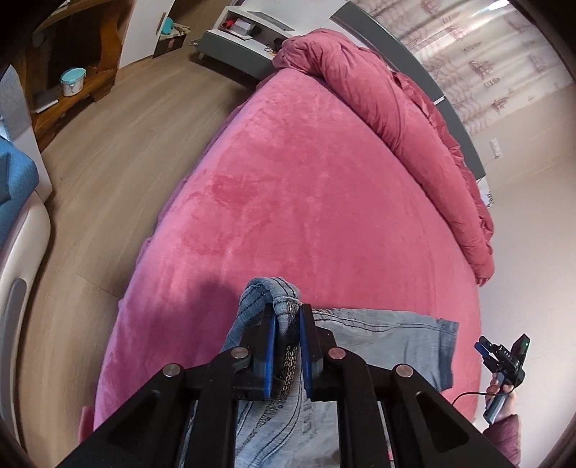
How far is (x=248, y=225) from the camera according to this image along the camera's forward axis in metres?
0.256

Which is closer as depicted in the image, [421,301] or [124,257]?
[421,301]

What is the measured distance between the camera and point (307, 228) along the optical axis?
0.302 meters

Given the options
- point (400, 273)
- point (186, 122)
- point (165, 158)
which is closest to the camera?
point (400, 273)

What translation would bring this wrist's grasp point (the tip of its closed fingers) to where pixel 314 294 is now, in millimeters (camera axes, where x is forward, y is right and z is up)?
(141, 35, -19)

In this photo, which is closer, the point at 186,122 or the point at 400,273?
the point at 400,273

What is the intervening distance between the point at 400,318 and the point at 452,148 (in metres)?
1.191

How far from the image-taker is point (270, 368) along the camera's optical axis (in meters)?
0.072

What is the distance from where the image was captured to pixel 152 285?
185mm

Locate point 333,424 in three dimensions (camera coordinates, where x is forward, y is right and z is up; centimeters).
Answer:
(20.0, 5.7, -20.6)

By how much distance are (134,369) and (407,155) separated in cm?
85.2

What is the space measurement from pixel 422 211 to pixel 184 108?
3.560 feet

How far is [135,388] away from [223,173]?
0.866 feet

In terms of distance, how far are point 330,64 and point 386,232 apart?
53.8 centimetres

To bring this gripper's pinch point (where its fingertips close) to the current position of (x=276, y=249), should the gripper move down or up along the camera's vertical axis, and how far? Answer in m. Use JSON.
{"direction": "up", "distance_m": 0.037}

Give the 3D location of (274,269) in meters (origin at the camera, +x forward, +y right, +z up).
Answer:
(0.254, -0.014, -0.021)

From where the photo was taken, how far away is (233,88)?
102.8cm

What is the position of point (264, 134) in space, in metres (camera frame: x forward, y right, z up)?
(0.325, -0.036, 0.190)

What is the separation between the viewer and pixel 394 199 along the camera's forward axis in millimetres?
500

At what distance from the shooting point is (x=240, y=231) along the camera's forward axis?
0.248 m

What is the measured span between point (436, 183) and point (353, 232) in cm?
60.1

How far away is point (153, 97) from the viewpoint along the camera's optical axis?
2.348ft

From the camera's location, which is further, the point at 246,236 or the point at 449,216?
the point at 449,216

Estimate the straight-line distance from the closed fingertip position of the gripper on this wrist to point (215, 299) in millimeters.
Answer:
106

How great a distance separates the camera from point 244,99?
1044 millimetres

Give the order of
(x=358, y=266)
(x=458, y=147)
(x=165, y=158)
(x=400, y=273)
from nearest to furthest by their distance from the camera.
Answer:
(x=358, y=266) → (x=400, y=273) → (x=165, y=158) → (x=458, y=147)

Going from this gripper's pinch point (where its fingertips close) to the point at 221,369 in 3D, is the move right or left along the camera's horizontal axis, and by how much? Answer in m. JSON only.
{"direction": "left", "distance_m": 0.022}
